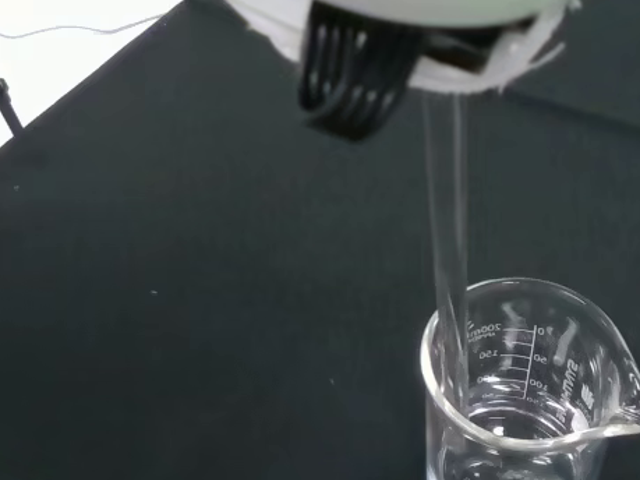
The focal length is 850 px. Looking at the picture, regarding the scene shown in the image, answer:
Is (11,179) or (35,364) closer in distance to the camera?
(35,364)

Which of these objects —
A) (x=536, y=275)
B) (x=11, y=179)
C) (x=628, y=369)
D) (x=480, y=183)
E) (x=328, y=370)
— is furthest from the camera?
(x=11, y=179)

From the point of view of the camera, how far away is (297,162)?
0.49m

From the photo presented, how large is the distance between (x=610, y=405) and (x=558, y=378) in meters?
0.04

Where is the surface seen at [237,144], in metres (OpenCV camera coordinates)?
(-0.049, -0.057, 0.510)

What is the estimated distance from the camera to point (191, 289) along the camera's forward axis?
43.5cm

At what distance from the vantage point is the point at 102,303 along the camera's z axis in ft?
1.42

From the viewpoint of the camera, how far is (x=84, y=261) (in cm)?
45.4

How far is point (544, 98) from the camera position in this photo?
0.52 metres

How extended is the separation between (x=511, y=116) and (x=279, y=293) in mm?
186

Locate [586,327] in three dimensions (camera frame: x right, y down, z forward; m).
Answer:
(0.092, 0.030, 0.295)

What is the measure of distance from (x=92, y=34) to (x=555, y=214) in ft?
5.09

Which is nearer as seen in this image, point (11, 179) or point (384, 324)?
point (384, 324)

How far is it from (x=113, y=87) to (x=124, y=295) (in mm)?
180

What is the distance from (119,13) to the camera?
1862 mm

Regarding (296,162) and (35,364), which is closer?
(35,364)

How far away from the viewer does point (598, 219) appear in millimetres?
446

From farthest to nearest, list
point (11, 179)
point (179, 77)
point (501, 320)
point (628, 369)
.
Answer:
point (179, 77) > point (11, 179) > point (501, 320) > point (628, 369)

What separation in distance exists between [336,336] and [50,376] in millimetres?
136

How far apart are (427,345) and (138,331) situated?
0.606 feet

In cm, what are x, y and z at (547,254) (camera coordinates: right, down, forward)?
(11.5, 0.7, 43.2)

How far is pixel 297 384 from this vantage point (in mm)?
390

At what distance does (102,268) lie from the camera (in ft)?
1.47
